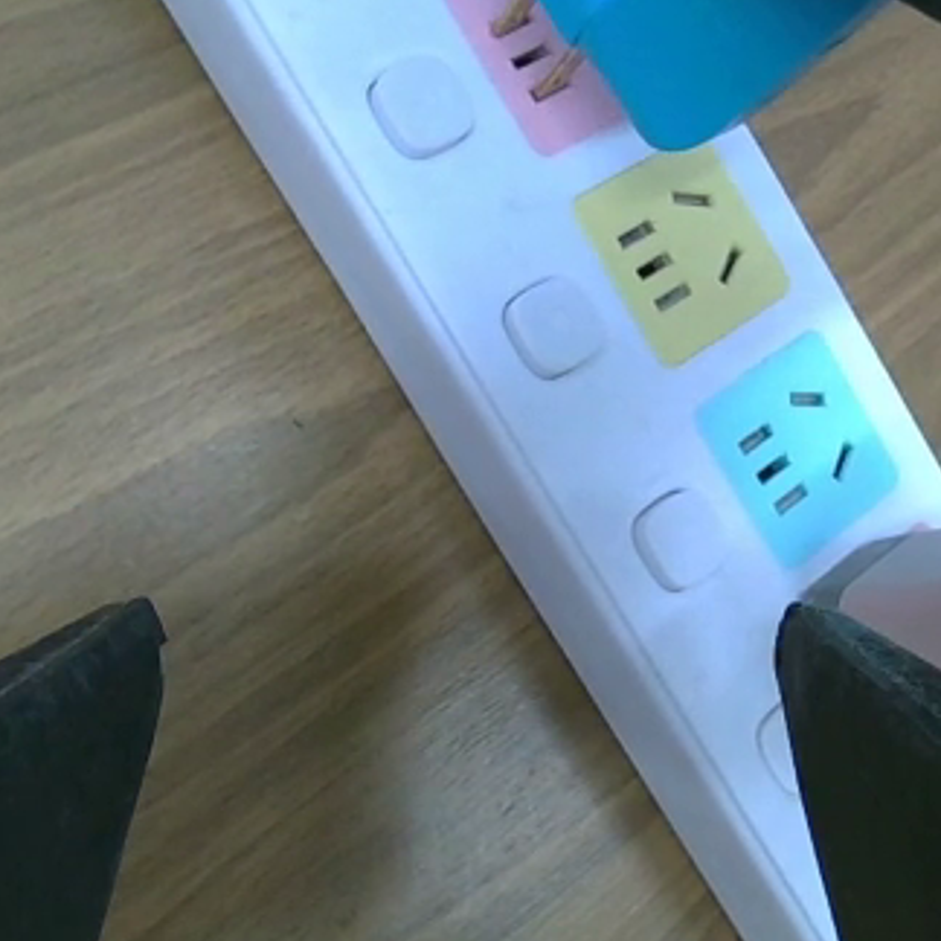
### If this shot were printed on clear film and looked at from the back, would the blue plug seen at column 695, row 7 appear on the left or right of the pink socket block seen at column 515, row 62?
left

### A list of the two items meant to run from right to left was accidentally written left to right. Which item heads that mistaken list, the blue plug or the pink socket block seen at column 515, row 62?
the pink socket block

